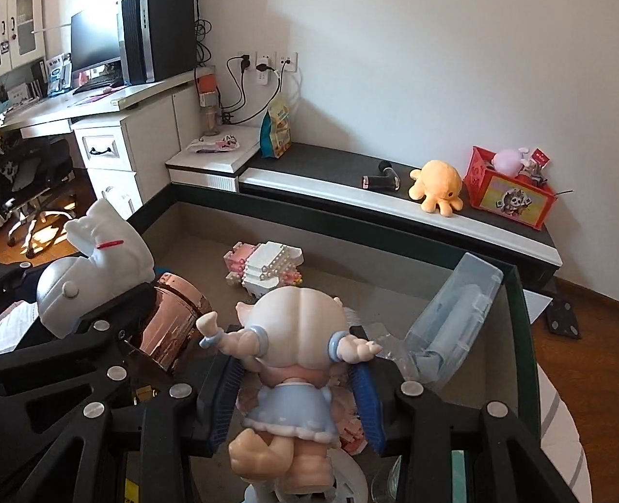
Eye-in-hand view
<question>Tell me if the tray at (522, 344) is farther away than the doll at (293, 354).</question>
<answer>Yep.</answer>
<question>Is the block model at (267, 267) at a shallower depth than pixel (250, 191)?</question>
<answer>Yep.</answer>
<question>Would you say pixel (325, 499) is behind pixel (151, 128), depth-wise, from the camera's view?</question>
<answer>Nope.</answer>
